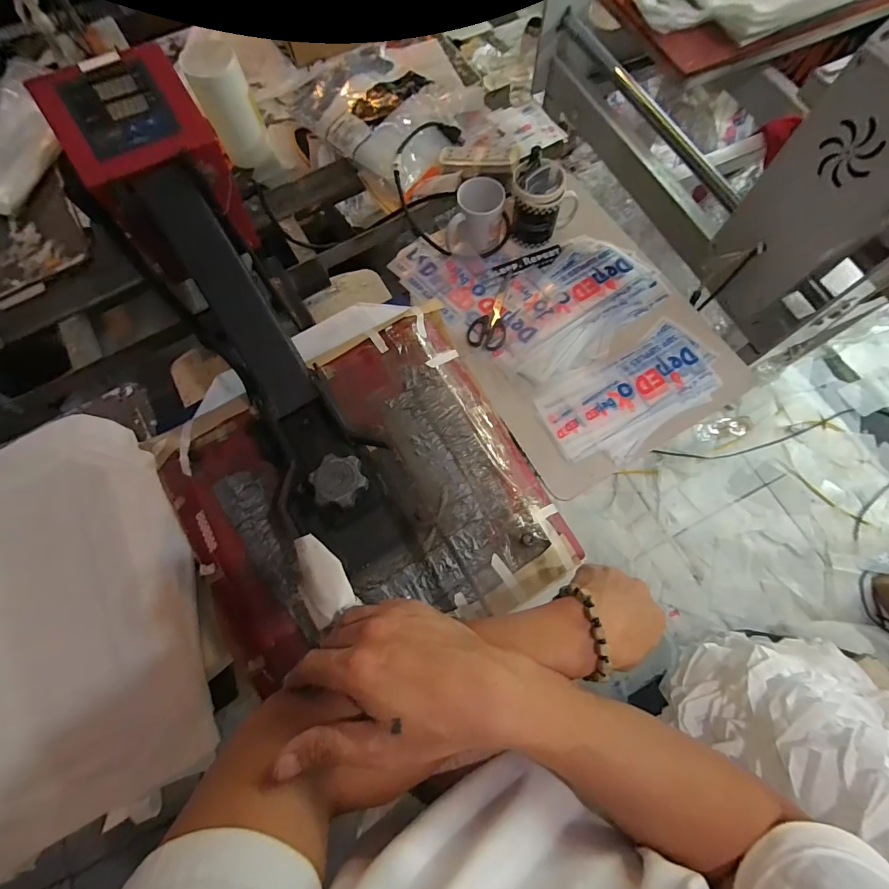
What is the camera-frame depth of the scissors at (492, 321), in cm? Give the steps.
Edge pixels: (504, 275), (494, 352)
Physical span parallel to the image plane ≈ 13.7 cm
Span in the image = √((504 − 494)² + (352 − 275)²) = 78 px
Focal length ≈ 410 px
Depth = focal length × physical span ÷ span in the image = 410 × 13.7 ÷ 78 = 72.0 cm
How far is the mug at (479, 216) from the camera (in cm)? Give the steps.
Edge pixels: (475, 176), (475, 256)
Physical span parallel to the image plane ≈ 13.9 cm
Span in the image = 256 − 176 = 80 px
Depth = focal length × physical span ÷ span in the image = 410 × 13.9 ÷ 80 = 71.2 cm
